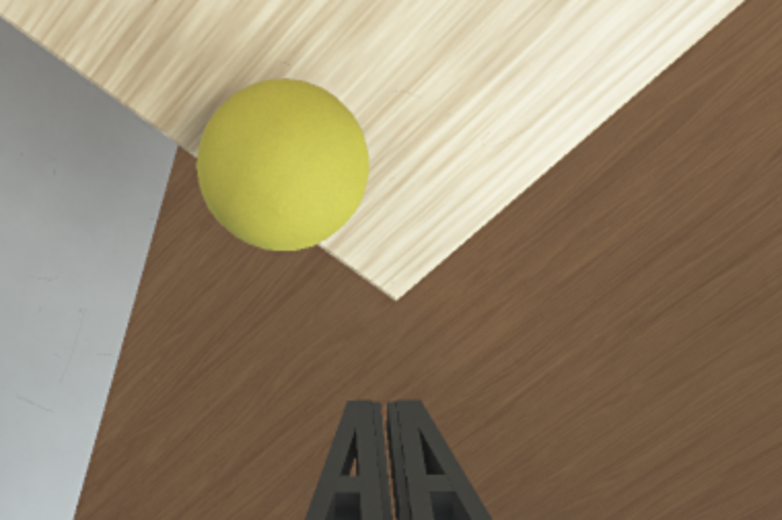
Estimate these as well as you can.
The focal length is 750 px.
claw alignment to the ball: left 1.9 cm / up 0.1 cm
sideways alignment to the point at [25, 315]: left 20.0 cm
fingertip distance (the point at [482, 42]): 13.3 cm
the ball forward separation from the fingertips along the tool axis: 7.9 cm
